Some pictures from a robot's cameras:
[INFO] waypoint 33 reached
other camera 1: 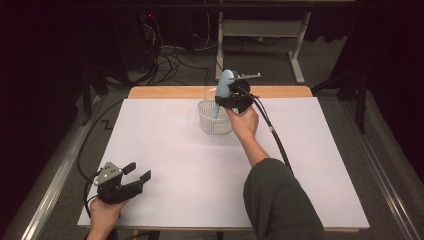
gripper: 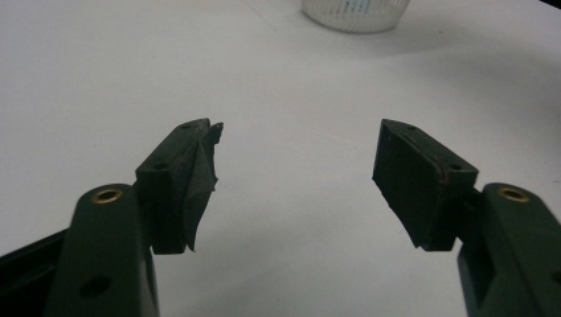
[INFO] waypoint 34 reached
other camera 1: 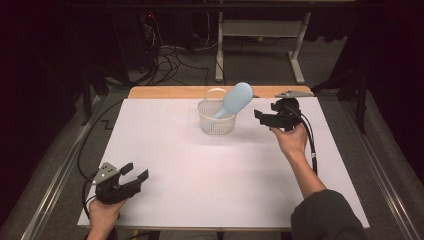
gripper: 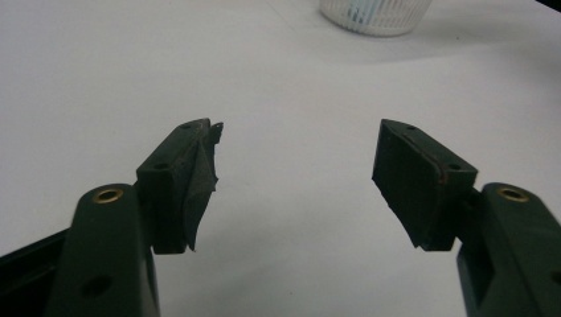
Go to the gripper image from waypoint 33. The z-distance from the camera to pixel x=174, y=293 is 126 millimetres.
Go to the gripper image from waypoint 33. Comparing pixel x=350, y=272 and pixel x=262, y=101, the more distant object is pixel x=262, y=101.
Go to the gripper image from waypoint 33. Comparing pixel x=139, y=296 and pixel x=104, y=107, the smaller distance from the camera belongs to pixel x=139, y=296.
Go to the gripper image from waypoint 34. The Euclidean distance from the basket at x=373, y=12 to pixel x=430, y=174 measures 271 millimetres.
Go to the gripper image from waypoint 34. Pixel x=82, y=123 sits 175 millimetres from the camera.
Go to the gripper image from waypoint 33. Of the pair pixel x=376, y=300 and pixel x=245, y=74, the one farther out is pixel x=245, y=74.
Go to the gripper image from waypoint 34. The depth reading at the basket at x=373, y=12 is 294 millimetres.
